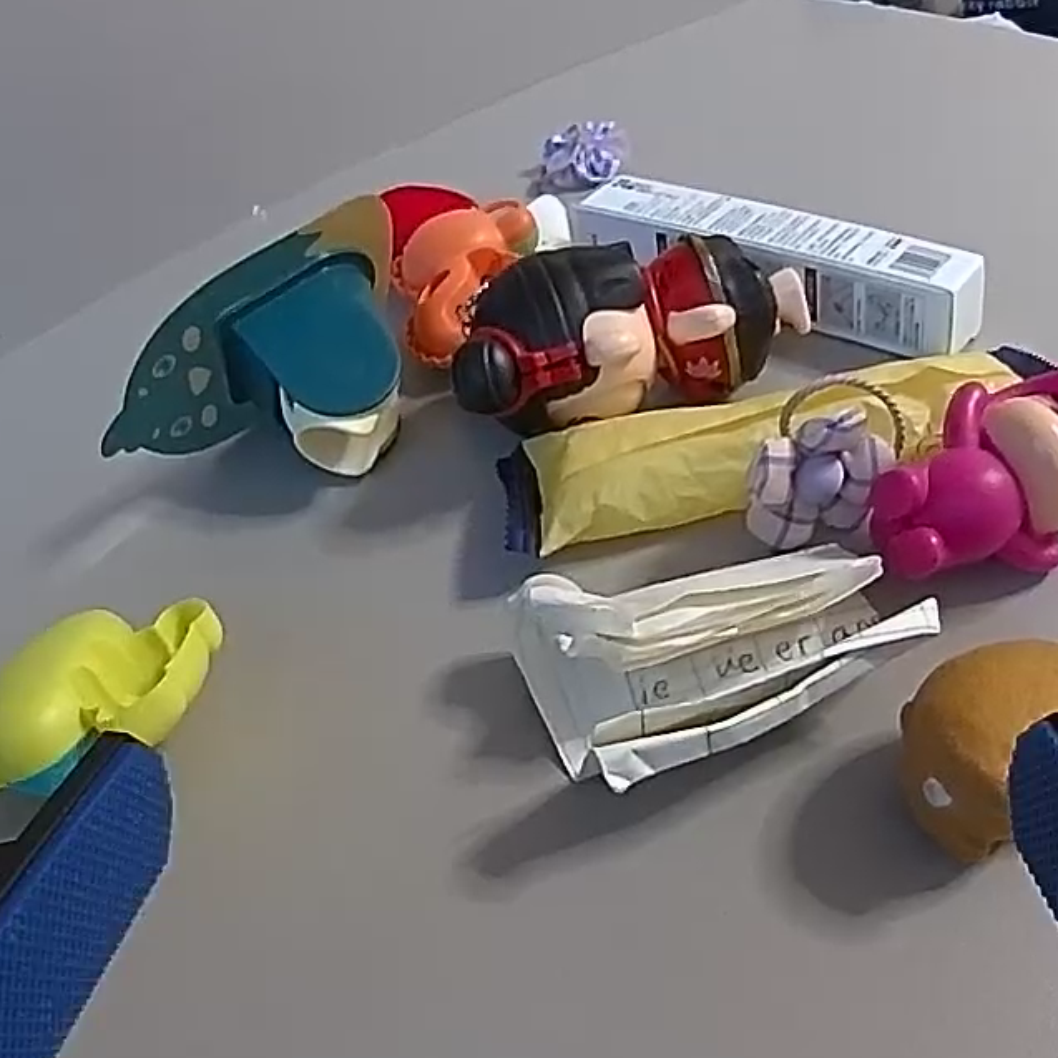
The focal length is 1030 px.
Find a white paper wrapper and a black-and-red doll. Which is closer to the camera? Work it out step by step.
White paper wrapper: at (645, 681), depth ≈ 20.3 cm
Black-and-red doll: at (570, 337), depth ≈ 25.7 cm
Depths: 20.3 < 25.7
Closer: white paper wrapper
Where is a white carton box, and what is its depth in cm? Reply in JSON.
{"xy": [894, 293], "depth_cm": 29.0}
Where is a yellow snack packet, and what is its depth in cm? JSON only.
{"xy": [645, 472], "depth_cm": 24.8}
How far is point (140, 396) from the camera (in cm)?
26.7
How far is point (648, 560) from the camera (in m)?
0.251
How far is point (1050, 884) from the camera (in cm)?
9.6
